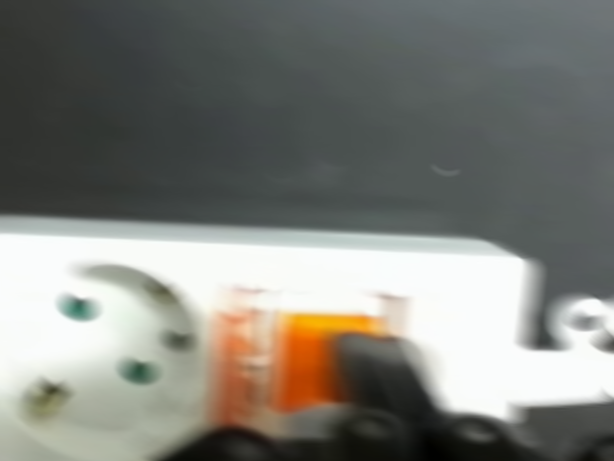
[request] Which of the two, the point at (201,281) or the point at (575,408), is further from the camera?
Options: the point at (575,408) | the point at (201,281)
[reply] the point at (575,408)
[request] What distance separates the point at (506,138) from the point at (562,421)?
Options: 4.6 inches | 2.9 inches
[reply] 2.9 inches
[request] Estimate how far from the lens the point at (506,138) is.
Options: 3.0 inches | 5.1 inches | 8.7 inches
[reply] 8.7 inches
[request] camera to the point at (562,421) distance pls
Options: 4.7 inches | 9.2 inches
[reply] 9.2 inches
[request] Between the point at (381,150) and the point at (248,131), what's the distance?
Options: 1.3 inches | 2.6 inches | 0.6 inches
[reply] 1.3 inches
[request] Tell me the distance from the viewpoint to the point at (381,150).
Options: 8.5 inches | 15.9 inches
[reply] 8.5 inches
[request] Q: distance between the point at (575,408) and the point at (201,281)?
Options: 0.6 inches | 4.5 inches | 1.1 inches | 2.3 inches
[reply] 4.5 inches
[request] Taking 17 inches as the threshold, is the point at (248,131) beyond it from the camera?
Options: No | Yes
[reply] No
